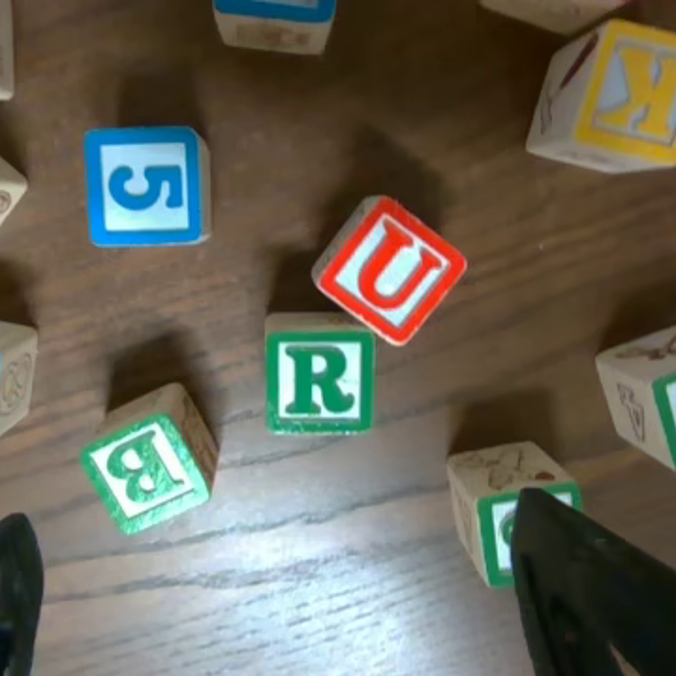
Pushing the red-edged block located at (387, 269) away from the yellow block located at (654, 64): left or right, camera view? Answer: left
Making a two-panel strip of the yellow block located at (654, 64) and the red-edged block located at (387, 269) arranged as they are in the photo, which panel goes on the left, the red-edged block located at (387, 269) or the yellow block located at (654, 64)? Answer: the red-edged block
